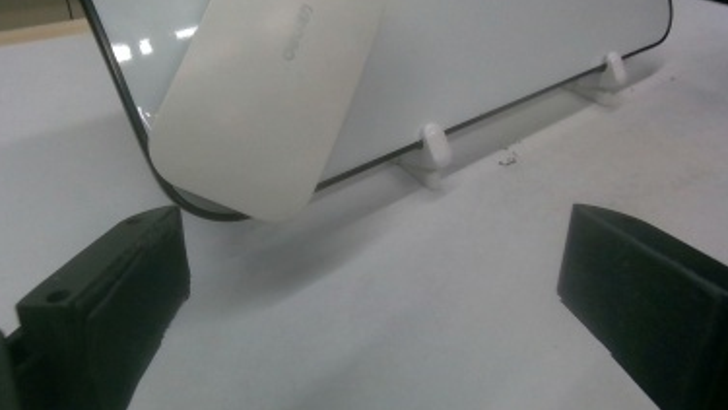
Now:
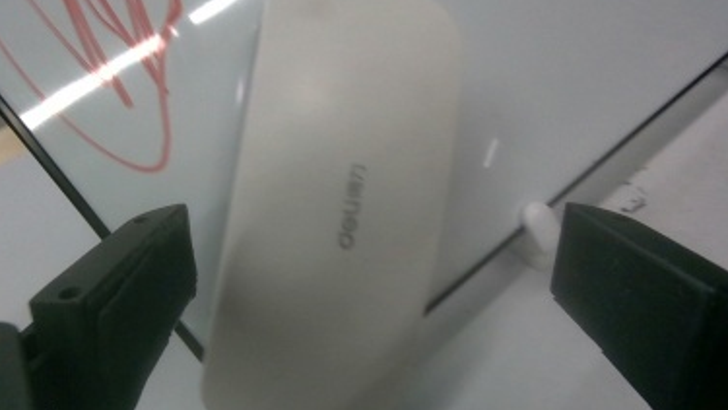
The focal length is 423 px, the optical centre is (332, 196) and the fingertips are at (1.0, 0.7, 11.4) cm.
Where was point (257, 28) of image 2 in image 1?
out of view
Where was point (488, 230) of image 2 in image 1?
[394, 135]
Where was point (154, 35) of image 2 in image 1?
out of view
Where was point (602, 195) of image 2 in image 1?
[487, 152]
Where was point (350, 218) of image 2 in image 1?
[294, 41]
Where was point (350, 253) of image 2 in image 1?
[290, 63]
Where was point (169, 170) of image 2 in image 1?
out of view
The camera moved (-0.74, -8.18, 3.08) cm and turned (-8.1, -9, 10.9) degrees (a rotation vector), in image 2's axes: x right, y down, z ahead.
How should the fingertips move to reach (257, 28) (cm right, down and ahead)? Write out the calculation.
Match in image 1: out of view, so can't triangulate
Depth ≈ 12.9 cm
Right of the camera = (x - centre x) × depth / focal length = (257 - 332) × 12.9 / 423 = -2.3 cm
Down from the camera = (y - centre y) × depth / focal length = (28 - 196) × 12.9 / 423 = -5.1 cm
From the fingertips = (right, down, depth) - fingertips = (-2.3, -5.1, 12.9) - (1.0, 0.7, 11.4) = (-3.3, -5.8, 1.5) cm
Between the fingers? no
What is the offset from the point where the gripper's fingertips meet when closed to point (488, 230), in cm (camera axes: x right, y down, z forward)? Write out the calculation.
Match in image 1: (394, 135)
Lens distortion: small
Corrected for the turn = (394, 135) rotated by (8.1, 9, -10.9) degrees = (447, 51)
Disparity in y = 51 - 230 = -179 px
Pixels from centre = 51 - 196 = -145 px
Depth = (focal length × move down - pixels from centre × move ahead) / disparity = (423 × (-8.18) - (-145) × 3.08) / (-179) = (-3460.14 - (-446.6)) / (-179) = -3013.54 / (-179) = 16.8 cm
Right of the camera = (x - centre x) × depth / focal length = (488 - 332) × 16.8 / 423 = 6.2 cm
Down from the camera = (y - centre y) × depth / focal length = (230 - 196) × 16.8 / 423 = 1.4 cm
From the fingertips = (right, down, depth) - fingertips = (6.2, 1.4, 16.8) - (1.0, 0.7, 11.4) = (5.2, 0.7, 5.4) cm
Between the fingers? no
